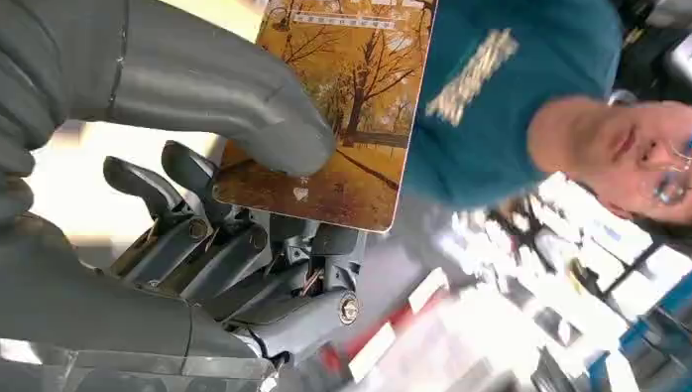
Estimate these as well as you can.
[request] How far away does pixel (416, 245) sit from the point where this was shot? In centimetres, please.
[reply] 364
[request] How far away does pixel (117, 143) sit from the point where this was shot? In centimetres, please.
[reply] 48
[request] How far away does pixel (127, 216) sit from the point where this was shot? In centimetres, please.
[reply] 56
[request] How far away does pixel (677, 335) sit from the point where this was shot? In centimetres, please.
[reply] 355
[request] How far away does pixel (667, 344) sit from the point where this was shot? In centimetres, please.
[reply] 362
